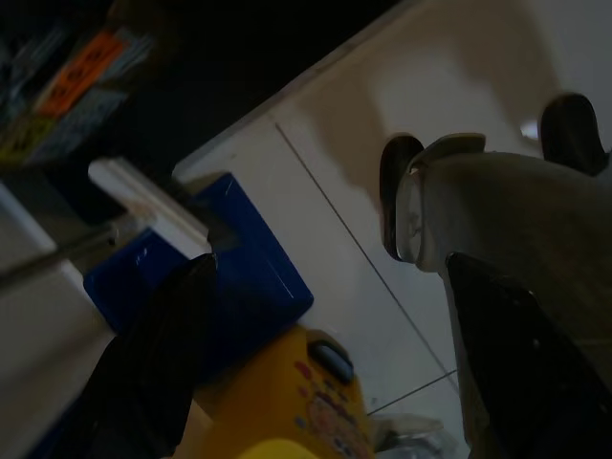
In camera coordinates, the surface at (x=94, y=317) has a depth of 615 millimetres.
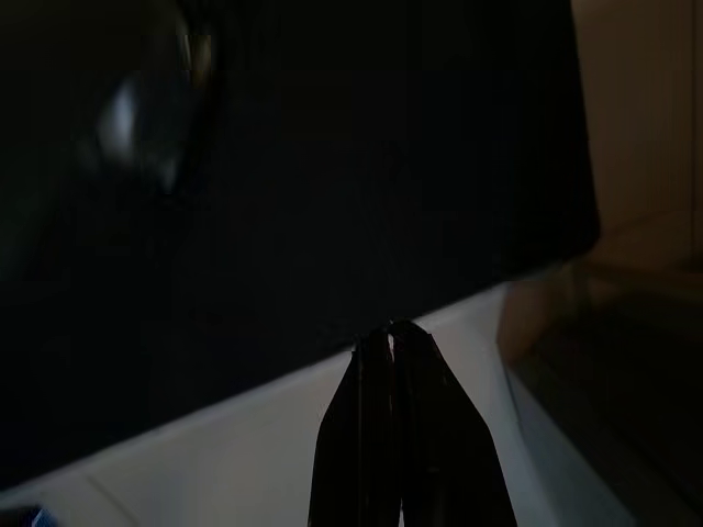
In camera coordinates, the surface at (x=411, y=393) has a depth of 80 millimetres.
